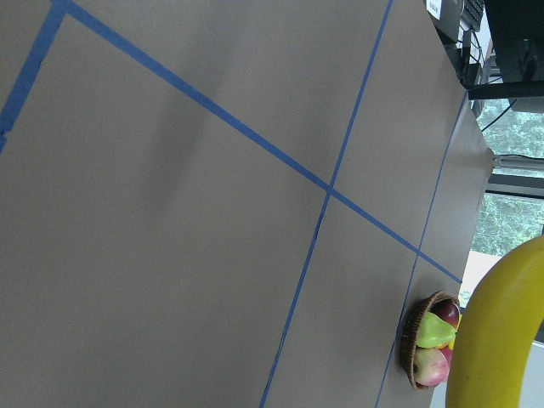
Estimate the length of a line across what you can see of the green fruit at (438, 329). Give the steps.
Real size: about 6.1 cm
Endpoints: (433, 347), (441, 319)
Apparent size = sqrt((441 - 433)^2 + (347 - 319)^2) = 29 px
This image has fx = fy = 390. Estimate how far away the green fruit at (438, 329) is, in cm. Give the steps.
Depth = focal length * real size / apparent size = 390 * 6.1 / 29 = 82.0 cm
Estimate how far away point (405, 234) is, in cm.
79.5
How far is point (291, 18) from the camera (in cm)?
45.6
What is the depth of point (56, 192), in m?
0.296
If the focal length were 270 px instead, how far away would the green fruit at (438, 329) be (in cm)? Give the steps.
Depth = focal length * real size / apparent size = 270 * 6.1 / 29 = 56.8 cm
